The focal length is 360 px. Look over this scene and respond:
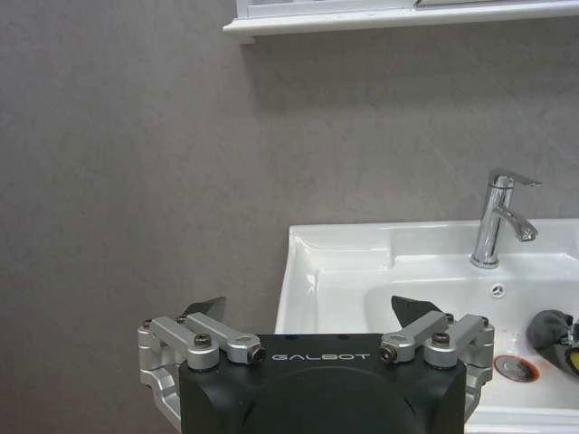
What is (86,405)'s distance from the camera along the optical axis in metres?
1.02

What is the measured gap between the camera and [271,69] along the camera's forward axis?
0.67 meters

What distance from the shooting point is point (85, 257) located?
846 millimetres

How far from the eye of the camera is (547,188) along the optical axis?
71.8 centimetres

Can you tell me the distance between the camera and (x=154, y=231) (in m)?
0.81

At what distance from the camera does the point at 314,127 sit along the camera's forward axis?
2.313 feet

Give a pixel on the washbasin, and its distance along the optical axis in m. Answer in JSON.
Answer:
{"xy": [335, 262], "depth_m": 0.733}

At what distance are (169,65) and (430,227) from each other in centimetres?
61.5

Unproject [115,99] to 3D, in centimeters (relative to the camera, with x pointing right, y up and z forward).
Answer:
(-35.6, 24.6, 71.3)

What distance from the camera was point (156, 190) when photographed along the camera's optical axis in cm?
77.5

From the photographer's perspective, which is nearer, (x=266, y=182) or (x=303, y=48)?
(x=303, y=48)

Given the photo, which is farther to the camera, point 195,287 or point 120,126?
point 195,287

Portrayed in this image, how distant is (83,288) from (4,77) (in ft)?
1.62

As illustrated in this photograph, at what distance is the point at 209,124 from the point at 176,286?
39.6 centimetres

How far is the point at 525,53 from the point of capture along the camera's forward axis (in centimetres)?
63.6

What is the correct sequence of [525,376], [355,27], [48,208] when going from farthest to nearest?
[48,208] → [525,376] → [355,27]

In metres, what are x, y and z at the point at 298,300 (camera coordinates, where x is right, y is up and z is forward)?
(0.013, -0.131, 0.587)

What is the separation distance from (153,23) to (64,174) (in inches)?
14.95
